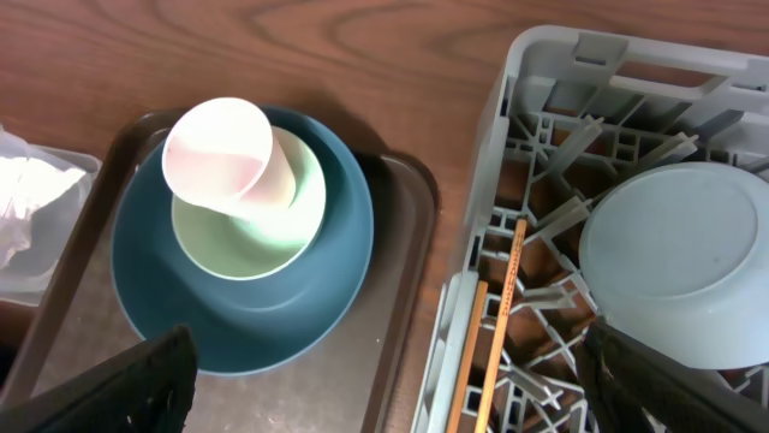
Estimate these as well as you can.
Is more or less of the pink cup found on the photo's right half than on its left half?
Less.
Is nudging the pink cup to the left in the camera frame the way to close the gap between it and the gripper?
No.
